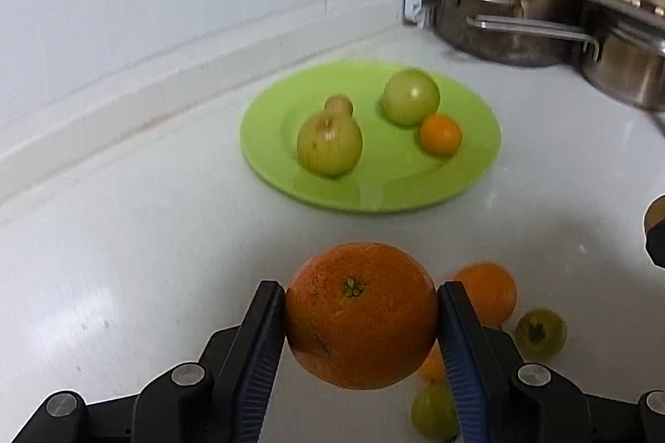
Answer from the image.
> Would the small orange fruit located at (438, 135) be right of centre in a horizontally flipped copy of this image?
no
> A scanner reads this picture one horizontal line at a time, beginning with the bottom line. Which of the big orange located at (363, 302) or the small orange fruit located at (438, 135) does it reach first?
the big orange
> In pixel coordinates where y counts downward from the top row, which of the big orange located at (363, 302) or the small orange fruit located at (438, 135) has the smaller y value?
the small orange fruit
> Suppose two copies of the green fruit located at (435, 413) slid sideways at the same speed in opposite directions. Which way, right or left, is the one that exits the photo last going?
left
